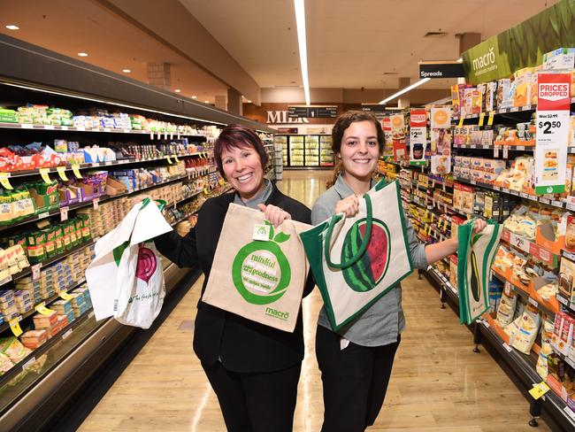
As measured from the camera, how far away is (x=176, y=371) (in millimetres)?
3320

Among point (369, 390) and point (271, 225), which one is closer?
point (271, 225)

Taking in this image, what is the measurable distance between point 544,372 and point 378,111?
52.7ft

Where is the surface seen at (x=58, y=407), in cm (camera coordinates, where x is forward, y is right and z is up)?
(264, -147, -123)

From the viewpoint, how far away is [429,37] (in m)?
10.2

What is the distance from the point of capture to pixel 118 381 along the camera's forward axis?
3.18m

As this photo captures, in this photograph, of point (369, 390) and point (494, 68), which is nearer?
point (369, 390)

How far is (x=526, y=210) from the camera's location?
10.2 ft

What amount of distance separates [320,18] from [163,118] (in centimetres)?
450

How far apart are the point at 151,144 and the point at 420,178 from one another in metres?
3.46

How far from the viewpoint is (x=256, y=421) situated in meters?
1.58

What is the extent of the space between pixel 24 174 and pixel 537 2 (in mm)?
8873

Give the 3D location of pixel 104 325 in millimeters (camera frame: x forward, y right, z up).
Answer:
(3344, -1485, -888)

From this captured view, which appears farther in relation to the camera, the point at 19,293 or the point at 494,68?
the point at 494,68

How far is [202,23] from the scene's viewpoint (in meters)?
8.66

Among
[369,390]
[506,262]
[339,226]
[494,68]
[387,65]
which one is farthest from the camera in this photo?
[387,65]

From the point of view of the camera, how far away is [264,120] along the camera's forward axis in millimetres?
22078

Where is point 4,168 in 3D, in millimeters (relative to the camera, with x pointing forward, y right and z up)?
(2307, -1585, 265)

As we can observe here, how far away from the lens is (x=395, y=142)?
20.0 ft

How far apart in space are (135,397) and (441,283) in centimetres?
324

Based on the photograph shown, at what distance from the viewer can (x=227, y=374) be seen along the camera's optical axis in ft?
5.27

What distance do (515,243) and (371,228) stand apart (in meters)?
2.02

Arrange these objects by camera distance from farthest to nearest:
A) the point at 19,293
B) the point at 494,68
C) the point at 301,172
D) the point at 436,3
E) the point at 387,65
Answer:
the point at 301,172
the point at 387,65
the point at 436,3
the point at 494,68
the point at 19,293
